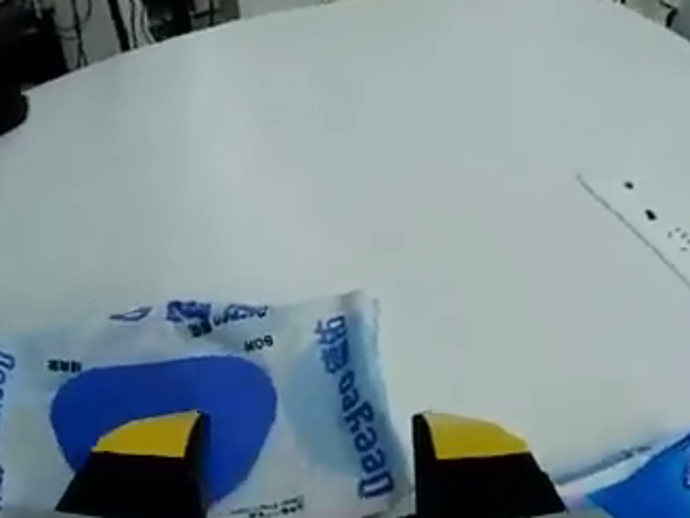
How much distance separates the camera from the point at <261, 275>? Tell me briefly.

From the lens, the point at <261, 275> is about 25.2 cm away.

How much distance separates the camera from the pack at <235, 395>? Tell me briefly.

From the lens, the pack at <235, 395> is about 19.3 cm away.

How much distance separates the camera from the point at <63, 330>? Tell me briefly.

From the lens, the point at <63, 330> is about 21.7 cm away.

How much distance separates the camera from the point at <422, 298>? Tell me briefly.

From the lens, the point at <422, 298> is about 24.3 cm away.

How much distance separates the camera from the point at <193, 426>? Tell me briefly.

From the lens, the point at <193, 426> is about 10.2 cm away.

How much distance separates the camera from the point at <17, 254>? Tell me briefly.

From the lens, the point at <17, 254> is about 25.9 cm away.

